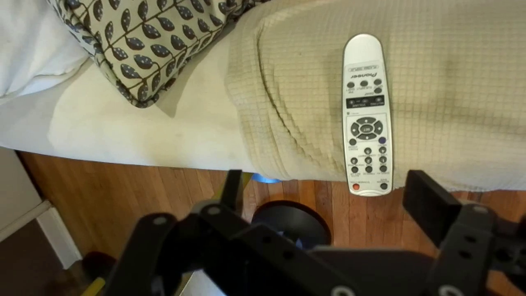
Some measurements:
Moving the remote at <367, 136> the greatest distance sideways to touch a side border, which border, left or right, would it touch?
Left

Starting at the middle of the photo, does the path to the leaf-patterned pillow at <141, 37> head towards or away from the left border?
Towards

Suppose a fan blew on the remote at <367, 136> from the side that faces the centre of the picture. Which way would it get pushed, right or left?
Right

